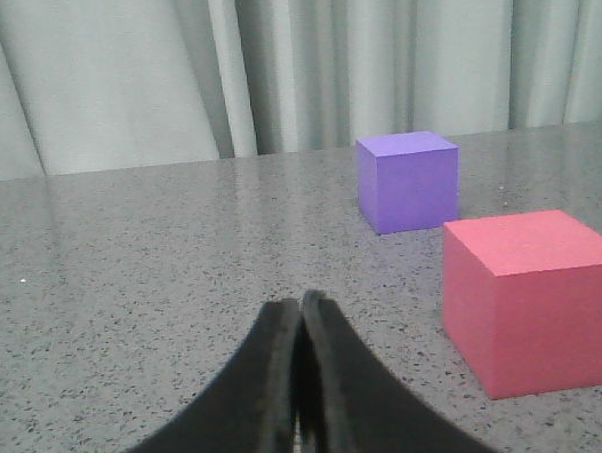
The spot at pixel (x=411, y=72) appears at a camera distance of 68.3 centimetres.
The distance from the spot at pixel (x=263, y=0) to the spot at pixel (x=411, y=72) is 19.9 centimetres.
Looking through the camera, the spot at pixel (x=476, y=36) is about 63.7 centimetres away.
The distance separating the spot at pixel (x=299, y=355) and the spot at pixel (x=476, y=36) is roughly 61.5 centimetres.
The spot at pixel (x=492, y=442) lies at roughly 22.9 centimetres from the camera.
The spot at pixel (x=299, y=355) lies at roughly 10.7 centimetres from the camera.
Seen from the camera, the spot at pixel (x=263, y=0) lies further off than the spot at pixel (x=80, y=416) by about 37.1 centimetres.
